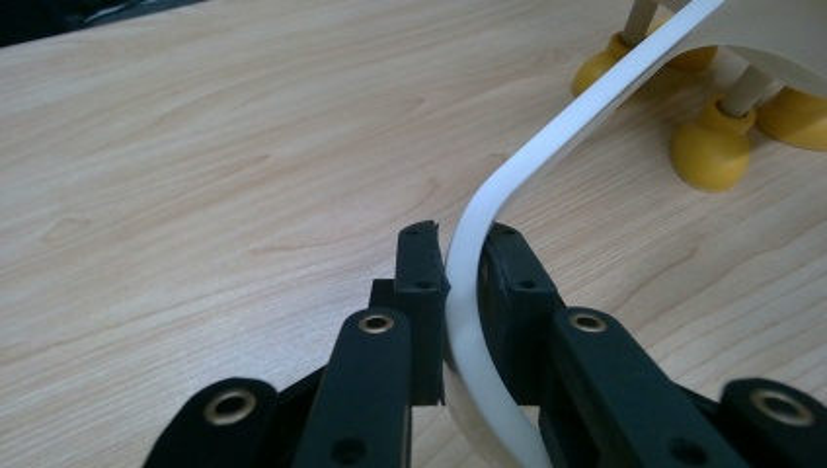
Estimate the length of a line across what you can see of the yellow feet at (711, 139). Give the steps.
Physical size ≈ 4.7 cm
Endpoints: (704, 190), (717, 99)
Apparent size = √((717 − 704)² + (190 − 99)²) = 92 px
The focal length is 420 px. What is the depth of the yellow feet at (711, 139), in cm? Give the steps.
Distance = focal length × physical size ÷ apparent size = 420 × 4.7 ÷ 92 = 21.5 cm
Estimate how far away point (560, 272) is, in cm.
19.6
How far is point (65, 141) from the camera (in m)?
0.238
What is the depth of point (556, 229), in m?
0.209
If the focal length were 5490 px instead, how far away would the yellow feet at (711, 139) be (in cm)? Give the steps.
Distance = focal length × physical size ÷ apparent size = 5490 × 4.7 ÷ 92 = 280.5 cm
